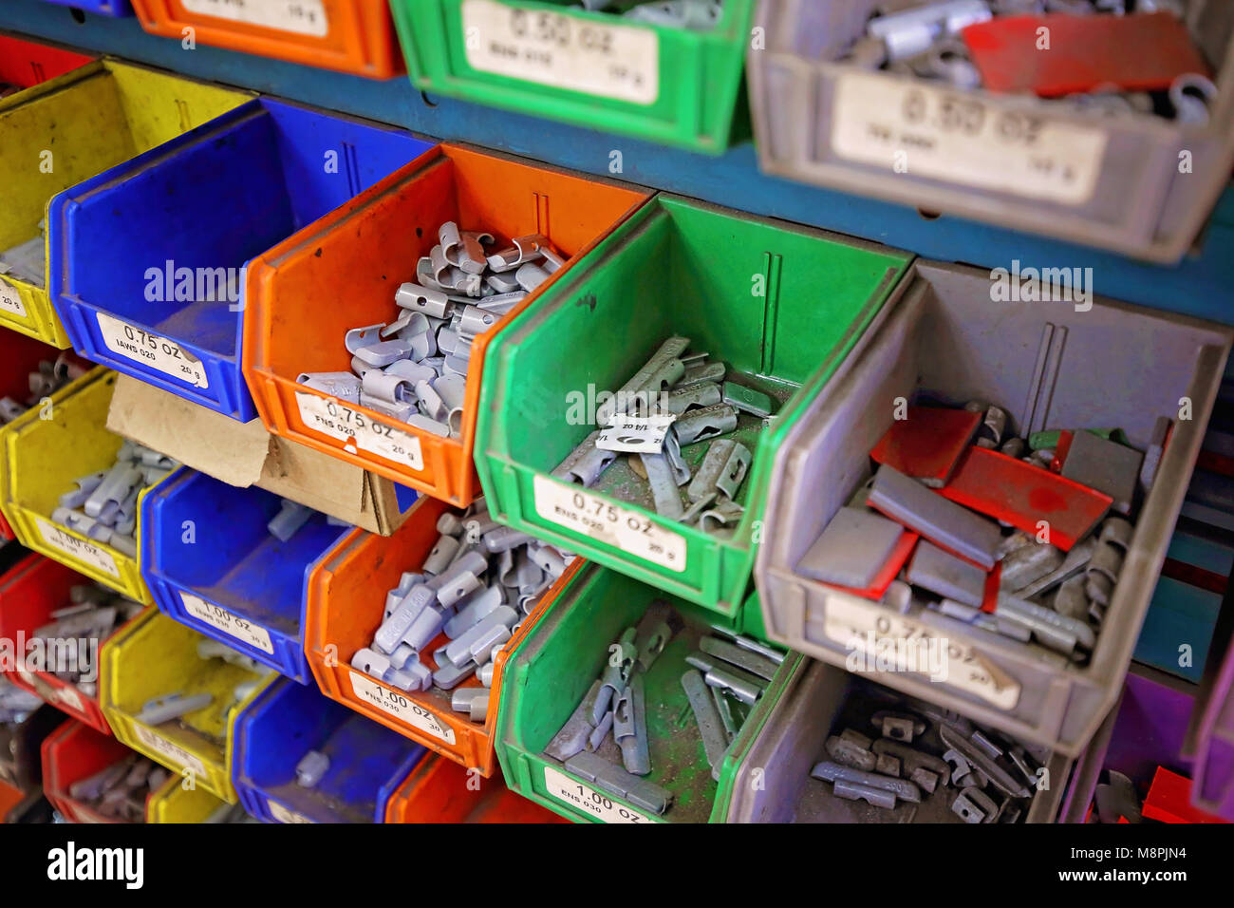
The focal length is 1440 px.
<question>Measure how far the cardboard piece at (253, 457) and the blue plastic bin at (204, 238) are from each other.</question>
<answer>10 cm</answer>
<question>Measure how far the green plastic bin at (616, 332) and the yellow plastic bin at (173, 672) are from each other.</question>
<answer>31 cm</answer>
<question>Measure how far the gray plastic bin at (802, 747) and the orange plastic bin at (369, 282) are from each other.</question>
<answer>24 cm</answer>
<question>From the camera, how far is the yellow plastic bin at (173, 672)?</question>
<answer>69 cm</answer>
